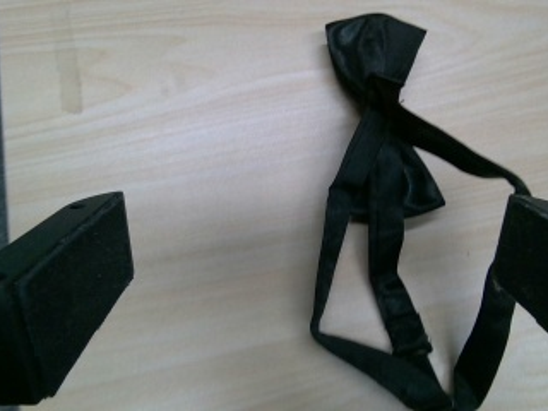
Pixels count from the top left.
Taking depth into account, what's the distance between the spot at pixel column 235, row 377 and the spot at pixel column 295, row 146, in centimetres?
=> approx. 10.6 centimetres
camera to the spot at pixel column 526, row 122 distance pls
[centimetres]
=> approx. 18.3 centimetres
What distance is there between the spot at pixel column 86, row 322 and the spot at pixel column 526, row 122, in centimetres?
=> approx. 20.9 centimetres
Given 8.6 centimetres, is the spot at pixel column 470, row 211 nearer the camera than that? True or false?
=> false
